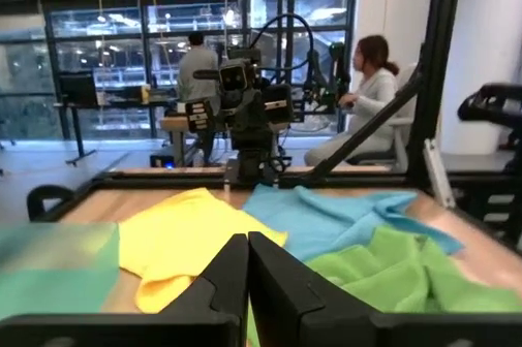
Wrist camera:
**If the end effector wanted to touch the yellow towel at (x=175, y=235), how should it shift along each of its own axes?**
left 7.1 cm, down 19.0 cm, forward 36.8 cm

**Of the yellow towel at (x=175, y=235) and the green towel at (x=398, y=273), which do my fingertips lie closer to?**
the green towel

